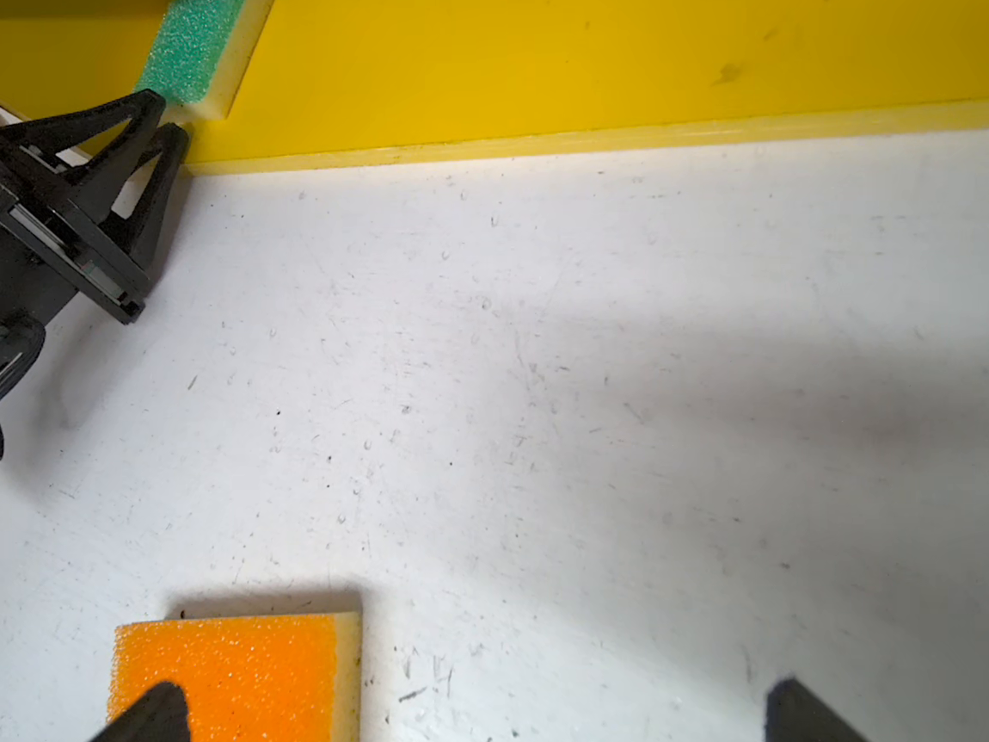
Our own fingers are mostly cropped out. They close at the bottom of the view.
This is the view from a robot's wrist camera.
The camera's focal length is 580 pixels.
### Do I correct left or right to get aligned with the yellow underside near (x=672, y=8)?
Right.

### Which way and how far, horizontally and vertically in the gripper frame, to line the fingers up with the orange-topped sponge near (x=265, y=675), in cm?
7 cm left; 9 cm down.

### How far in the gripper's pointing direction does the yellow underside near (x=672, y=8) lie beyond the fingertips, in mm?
179 mm.

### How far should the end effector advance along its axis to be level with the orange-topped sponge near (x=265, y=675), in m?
0.08 m.

